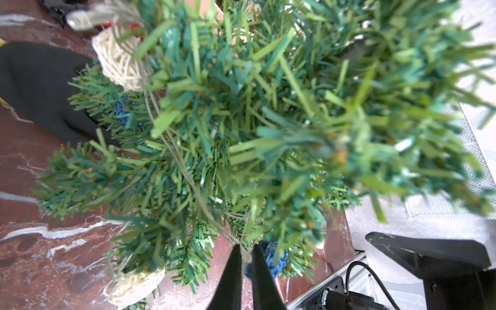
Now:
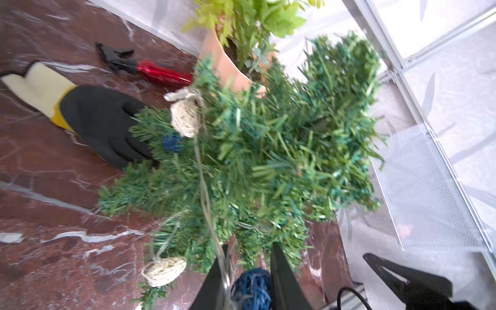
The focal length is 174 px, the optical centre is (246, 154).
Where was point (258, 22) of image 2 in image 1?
out of view
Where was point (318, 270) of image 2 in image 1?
[321, 243]
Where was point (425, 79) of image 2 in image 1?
hidden
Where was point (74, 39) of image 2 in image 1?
out of view
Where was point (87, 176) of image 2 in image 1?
[41, 160]
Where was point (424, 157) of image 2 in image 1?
hidden
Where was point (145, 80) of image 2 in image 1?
hidden
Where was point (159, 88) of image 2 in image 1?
hidden
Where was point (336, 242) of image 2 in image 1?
[339, 213]
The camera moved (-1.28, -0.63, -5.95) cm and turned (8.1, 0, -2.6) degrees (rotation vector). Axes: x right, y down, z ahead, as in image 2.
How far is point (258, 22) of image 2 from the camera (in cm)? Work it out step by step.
Match in image 1: out of view, so can't triangulate
Depth ~ 33.2 cm
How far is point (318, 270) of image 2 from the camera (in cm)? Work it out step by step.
Match in image 1: (321, 243)
Lens distortion: small, but non-square pixels can throw off triangulation
Depth ~ 56.5 cm
